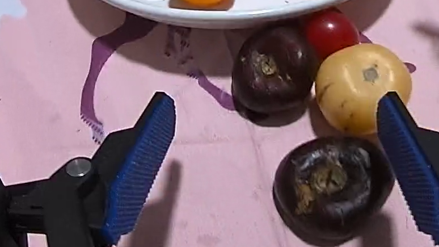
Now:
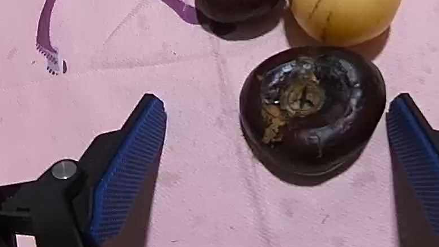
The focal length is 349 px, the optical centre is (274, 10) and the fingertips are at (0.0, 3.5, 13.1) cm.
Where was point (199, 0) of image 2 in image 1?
[237, 90]
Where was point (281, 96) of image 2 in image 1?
[311, 177]
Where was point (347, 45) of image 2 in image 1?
[364, 135]
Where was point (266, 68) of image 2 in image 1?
[299, 154]
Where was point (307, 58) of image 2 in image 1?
[332, 146]
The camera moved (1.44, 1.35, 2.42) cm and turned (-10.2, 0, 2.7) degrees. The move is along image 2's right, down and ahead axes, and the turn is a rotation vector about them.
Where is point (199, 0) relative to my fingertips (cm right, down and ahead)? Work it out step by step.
In image 1: (237, 90)
Lens distortion: small
Without the rotation = (237, 90) rotated by (10.2, 0, -2.7) degrees = (240, 28)
Disparity in x = 240 - 199 = 41 px
Pixels from centre = 240 - 274 = -34 px
Depth = (focal length * move right - pixels from centre * move ahead) / disparity = (349 * 1.44 - (-34) * 2.42) / 41 = (502.56 - (-82.28)) / 41 = 584.84 / 41 = 14.3 cm
Right of the camera = (x - centre x) * depth / focal length = (199 - 274) * 14.3 / 349 = -3.1 cm
Down from the camera = (y - centre y) * depth / focal length = (0 - 10) * 14.3 / 349 = -0.4 cm
From the fingertips = (right, down, depth) - fingertips = (-3.1, -0.4, 14.3) - (0.0, 3.5, 13.1) = (-3.1, -3.9, 1.2) cm
Between the fingers? no
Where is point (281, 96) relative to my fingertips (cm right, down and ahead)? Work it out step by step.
In image 1: (311, 177)
Lens distortion: too large to triangulate
Depth: about 10.5 cm
Right of the camera = (x - centre x) * depth / focal length = (281 - 274) * 10.5 / 349 = 0.2 cm
Down from the camera = (y - centre y) * depth / focal length = (96 - 10) * 10.5 / 349 = 2.6 cm
From the fingertips = (right, down, depth) - fingertips = (0.2, 2.6, 10.5) - (0.0, 3.5, 13.1) = (0.2, -0.9, -2.6) cm
Between the fingers? maybe
